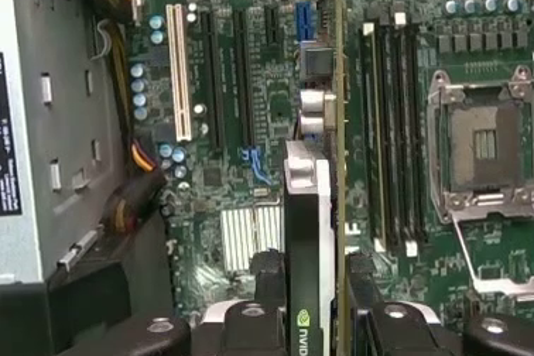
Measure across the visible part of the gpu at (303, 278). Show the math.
Real size ~ 1.1 cm
Edge pixels: (286, 280), (334, 277)
Apparent size = sqrt((334 - 286)**2 + (280 - 277)**2) = 48 px
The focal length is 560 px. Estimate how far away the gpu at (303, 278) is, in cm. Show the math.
Depth = focal length * real size / apparent size = 560 * 1.1 / 48 = 12.8 cm
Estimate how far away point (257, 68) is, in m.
0.36
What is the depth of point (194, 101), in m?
0.36
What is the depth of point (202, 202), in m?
0.37
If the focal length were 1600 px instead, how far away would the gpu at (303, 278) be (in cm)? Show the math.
Depth = focal length * real size / apparent size = 1600 * 1.1 / 48 = 36.7 cm
